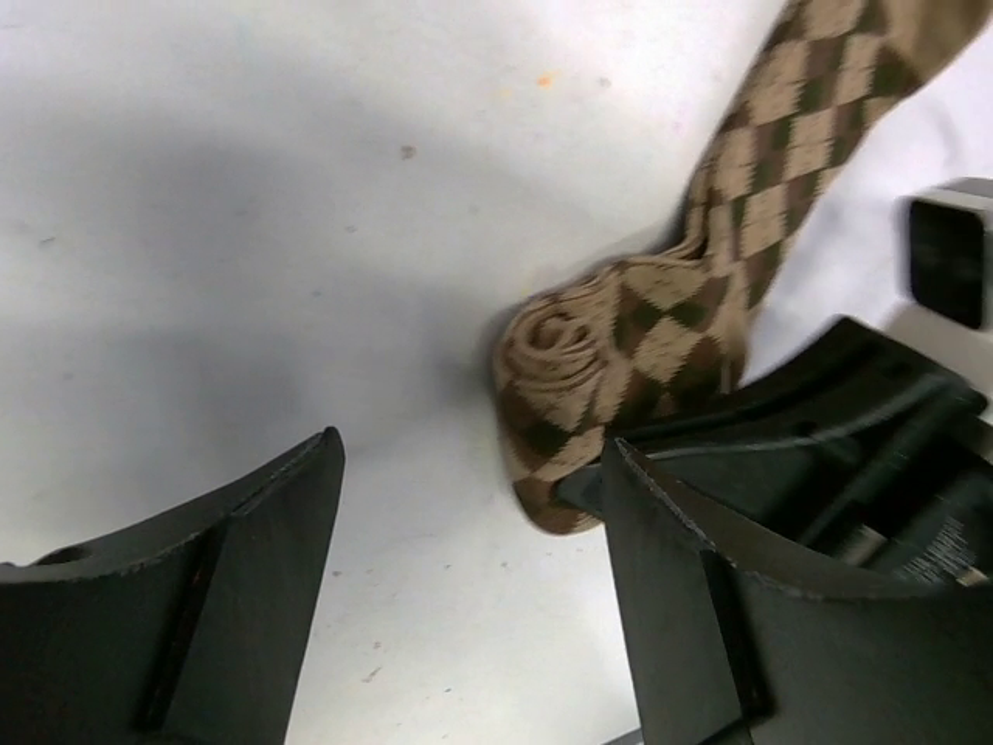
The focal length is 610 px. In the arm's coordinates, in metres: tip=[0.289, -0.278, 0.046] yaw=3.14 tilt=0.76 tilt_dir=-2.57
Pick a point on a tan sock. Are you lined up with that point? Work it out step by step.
Tan sock: pixel (632, 345)
Where the gripper would land if lowered straight down: (399, 393)
Offset right in the picture ≈ 0.077 m
Offset up in the picture ≈ 0.001 m
Picture right, in the arm's axes = (cos(yaw), sin(yaw)) = (cos(3.14), sin(3.14)) = (-1.000, 0.002)
Picture up, in the arm's axes = (-sin(yaw), cos(yaw)) = (-0.002, -1.000)
Move = offset right * picture right + offset up * picture up = 0.077 * (-1.000, 0.002) + 0.001 * (-0.002, -1.000) = (-0.077, -0.001) m
Target = tip + move = (0.289, -0.278) + (-0.077, -0.001) = (0.212, -0.279) m
Distance to move = sqrt((-0.077)^2 + (-0.001)^2) = 0.077 m
Lined up (within 0.02 m)? 0.077 >= 0.02, so no
